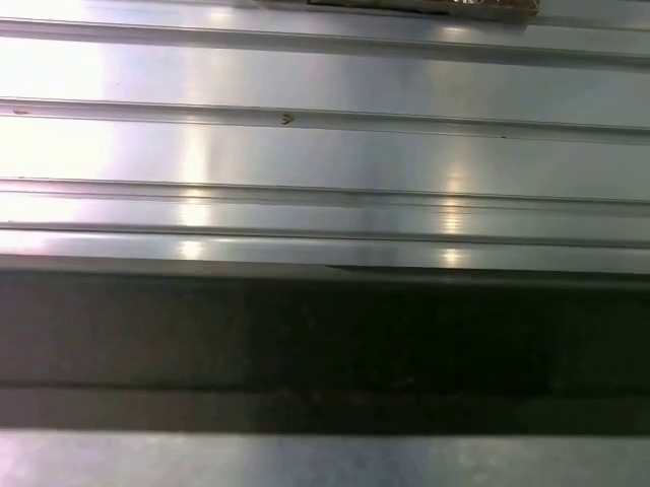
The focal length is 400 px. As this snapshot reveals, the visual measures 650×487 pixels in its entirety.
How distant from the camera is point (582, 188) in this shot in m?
0.219

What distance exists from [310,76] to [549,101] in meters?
0.127

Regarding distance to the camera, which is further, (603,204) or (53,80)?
(603,204)

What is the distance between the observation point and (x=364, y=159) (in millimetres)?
213

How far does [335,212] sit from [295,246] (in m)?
0.028

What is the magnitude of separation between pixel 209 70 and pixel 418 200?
0.419 feet

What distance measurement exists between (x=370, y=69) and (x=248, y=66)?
0.063 m

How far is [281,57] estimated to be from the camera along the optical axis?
0.676ft

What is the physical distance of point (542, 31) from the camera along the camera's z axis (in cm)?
21.2

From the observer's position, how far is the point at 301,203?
0.214 m

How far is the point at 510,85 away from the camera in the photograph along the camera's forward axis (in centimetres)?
21.1

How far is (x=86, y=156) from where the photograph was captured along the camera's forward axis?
0.205 metres

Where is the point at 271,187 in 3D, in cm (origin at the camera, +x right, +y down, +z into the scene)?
(-2.7, -3.2, 21.1)

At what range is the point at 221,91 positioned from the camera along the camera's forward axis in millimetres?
204

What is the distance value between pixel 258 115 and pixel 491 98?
122 millimetres

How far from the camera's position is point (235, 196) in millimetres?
212

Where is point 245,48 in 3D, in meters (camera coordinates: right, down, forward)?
(-0.040, -0.103, 0.205)

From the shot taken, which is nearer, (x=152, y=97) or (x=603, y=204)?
(x=152, y=97)

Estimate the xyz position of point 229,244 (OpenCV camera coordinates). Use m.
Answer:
(-0.049, -0.002, 0.213)

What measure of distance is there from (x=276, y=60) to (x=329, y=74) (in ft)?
0.092
